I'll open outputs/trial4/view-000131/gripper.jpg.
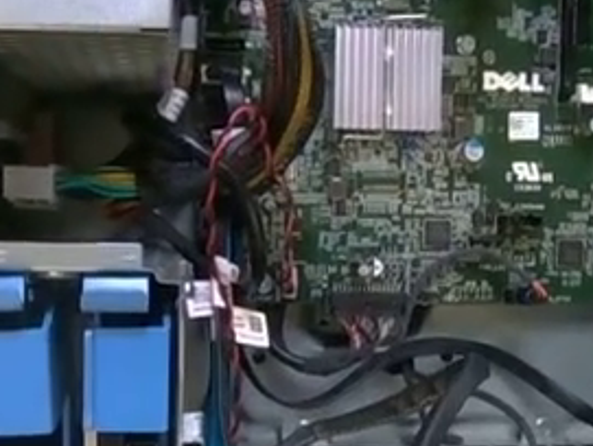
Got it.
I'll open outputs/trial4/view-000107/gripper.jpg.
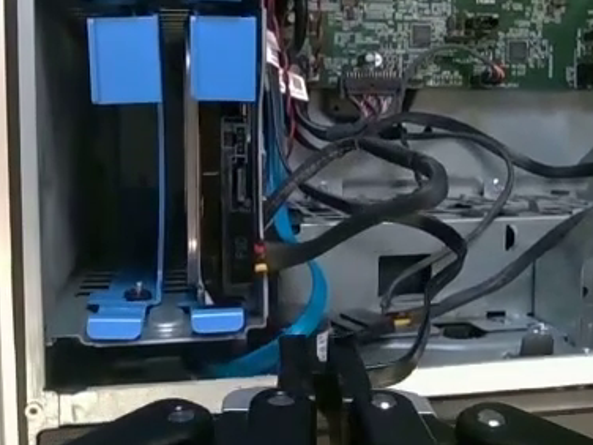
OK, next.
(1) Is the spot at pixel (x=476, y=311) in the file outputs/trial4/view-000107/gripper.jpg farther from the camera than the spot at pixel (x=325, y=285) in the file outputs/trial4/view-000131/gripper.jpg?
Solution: Nope
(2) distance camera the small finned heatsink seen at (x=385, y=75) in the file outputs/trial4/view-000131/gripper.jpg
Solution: ~35.2 cm
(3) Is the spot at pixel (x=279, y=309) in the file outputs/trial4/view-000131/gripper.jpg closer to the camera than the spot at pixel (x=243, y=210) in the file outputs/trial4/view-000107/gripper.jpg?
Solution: Nope
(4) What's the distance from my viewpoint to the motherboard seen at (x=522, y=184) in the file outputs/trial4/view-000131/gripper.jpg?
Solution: ~37.2 cm
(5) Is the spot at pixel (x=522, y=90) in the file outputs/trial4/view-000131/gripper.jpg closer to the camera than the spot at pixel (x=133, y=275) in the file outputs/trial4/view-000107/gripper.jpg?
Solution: Nope
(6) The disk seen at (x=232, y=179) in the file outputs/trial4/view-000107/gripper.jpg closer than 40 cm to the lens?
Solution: Yep
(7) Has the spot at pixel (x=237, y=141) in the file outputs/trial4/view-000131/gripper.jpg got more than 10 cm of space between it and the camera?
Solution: Yep
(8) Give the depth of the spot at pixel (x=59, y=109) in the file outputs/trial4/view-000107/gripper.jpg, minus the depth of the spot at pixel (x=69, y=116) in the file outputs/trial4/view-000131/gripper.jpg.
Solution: -12.3 cm
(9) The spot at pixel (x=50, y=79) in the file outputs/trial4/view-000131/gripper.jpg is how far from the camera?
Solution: ~28.7 cm
